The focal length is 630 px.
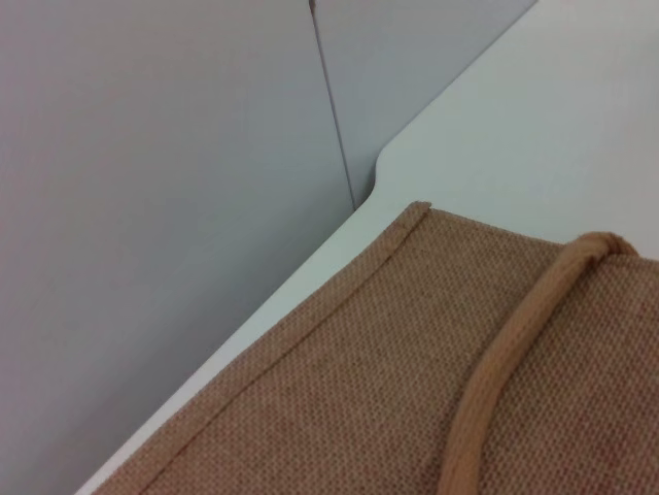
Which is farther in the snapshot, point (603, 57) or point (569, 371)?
point (603, 57)

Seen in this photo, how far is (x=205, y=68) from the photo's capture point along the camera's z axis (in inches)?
11.93

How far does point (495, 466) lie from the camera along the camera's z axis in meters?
0.22

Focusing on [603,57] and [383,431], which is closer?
[383,431]

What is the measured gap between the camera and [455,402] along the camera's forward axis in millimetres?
244

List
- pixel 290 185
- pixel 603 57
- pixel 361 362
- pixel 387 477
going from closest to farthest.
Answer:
pixel 387 477 < pixel 361 362 < pixel 290 185 < pixel 603 57

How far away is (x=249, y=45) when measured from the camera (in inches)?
12.63

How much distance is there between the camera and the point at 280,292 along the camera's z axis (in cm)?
35.2

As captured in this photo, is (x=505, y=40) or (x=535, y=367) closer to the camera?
(x=535, y=367)

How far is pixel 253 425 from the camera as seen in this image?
0.821ft

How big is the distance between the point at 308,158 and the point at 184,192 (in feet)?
0.31

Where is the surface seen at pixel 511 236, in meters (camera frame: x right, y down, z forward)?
(0.091, -0.007, 0.305)

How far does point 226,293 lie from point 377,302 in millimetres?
107

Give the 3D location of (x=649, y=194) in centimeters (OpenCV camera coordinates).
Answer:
(17.8, -3.0, 34.5)

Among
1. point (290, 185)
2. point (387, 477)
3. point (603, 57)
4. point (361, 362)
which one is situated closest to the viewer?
point (387, 477)

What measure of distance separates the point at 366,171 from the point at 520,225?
0.12 meters

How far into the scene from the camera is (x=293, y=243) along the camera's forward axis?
0.40 m

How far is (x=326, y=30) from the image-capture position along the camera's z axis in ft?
1.19

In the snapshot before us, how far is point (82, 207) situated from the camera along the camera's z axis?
0.27 meters

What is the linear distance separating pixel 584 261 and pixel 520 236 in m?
0.04

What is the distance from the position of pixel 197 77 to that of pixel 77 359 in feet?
0.47

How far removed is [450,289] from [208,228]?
132 millimetres

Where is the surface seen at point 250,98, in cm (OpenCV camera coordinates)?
(-3.8, -8.0, 33.2)
